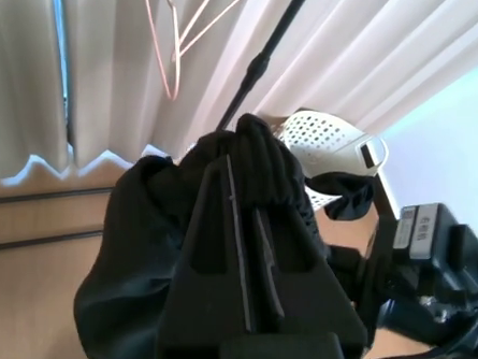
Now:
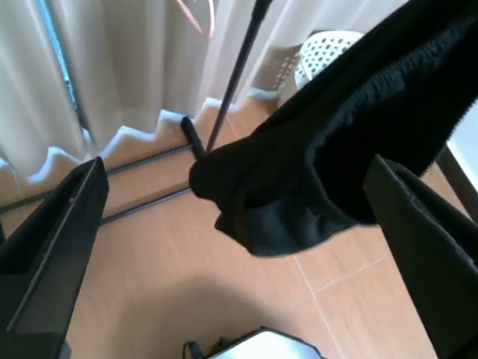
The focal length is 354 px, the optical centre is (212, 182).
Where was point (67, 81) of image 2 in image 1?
[65, 97]
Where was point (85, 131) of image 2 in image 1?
[70, 147]
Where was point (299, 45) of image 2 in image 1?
[285, 117]
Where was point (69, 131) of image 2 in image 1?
[55, 144]
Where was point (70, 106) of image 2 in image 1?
[62, 122]
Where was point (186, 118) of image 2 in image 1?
[169, 158]
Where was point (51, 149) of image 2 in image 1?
[32, 157]
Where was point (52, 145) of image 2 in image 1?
[34, 153]
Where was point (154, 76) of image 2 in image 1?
[146, 114]
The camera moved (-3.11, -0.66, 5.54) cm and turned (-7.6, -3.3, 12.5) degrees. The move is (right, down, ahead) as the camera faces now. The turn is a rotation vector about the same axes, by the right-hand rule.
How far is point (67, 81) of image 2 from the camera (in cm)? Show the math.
Same point in image 1: (65, 97)
Lens distortion: small
Without the rotation = (65, 97) rotated by (7.6, 3.3, -12.5) degrees = (64, 81)
Disparity in x = 64 − 67 = -3 px, too small to triangulate
Depth ≈ 91.0 cm
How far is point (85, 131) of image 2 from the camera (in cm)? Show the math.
Same point in image 1: (70, 147)
Lens distortion: small
Without the rotation = (70, 147) rotated by (7.6, 3.3, -12.5) degrees = (82, 130)
Disparity in x = 82 − 85 = -3 px, too small to triangulate
Depth ≈ 117.9 cm
